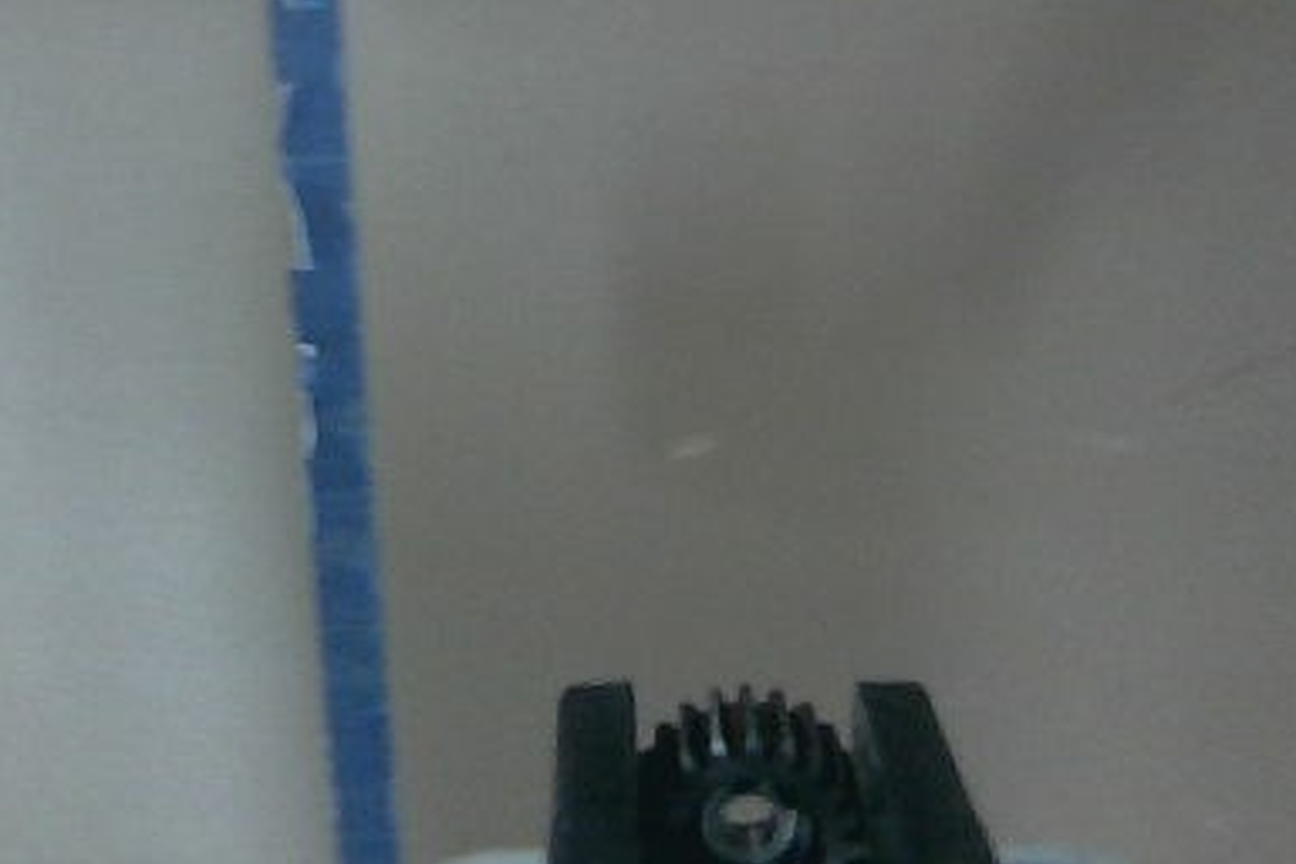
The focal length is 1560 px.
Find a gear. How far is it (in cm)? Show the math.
Location: (750, 798)
Opposite edges: (647, 823), (859, 809)
Span in the image = √((859 − 647)² + (823 − 809)²) = 212 px
True span ≈ 1.9 cm
Distance from the camera = focal length × true span / span in the image = 1560 × 1.9 / 212 = 14.0 cm
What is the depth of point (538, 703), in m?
0.239
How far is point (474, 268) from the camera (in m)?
0.224
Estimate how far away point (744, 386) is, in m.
0.227
